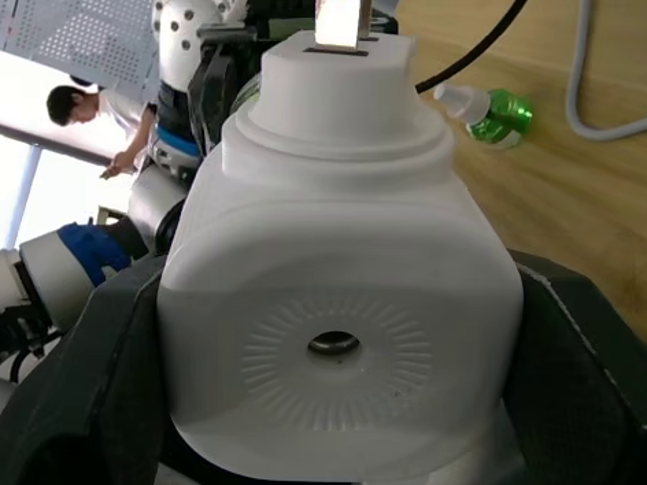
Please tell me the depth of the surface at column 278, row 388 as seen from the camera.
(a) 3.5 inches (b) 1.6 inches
a
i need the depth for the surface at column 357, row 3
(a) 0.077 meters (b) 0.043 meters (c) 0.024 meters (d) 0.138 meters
a
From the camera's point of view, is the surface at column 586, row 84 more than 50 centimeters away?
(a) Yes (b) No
b
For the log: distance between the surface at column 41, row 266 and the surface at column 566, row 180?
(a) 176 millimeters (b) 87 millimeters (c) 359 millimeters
c
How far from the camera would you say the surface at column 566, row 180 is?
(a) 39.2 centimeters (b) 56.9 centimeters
a
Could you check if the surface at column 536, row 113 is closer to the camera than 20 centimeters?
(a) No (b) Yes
a
